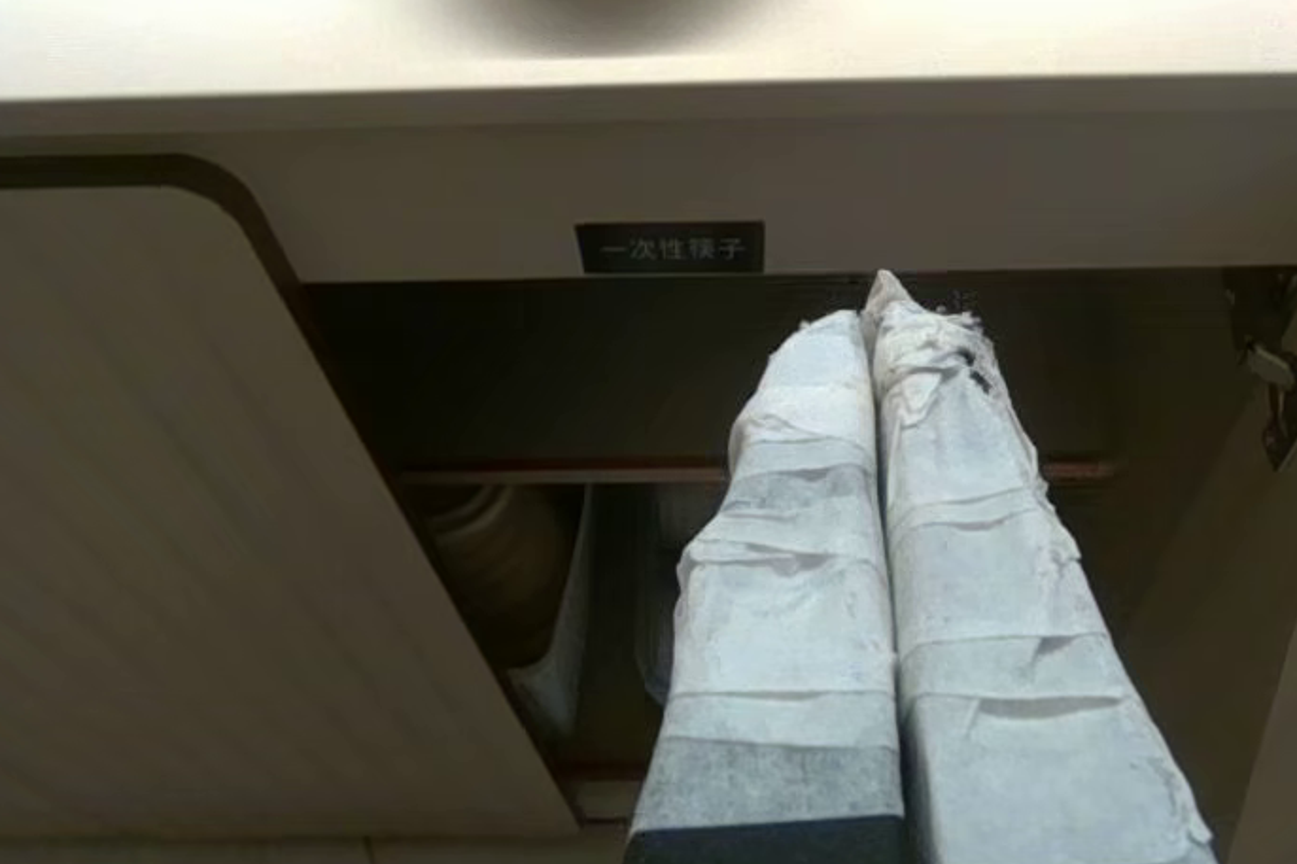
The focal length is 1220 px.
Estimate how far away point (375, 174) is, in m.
0.379
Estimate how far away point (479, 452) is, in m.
0.803
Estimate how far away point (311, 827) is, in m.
1.064
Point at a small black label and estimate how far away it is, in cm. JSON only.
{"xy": [672, 246], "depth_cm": 41.7}
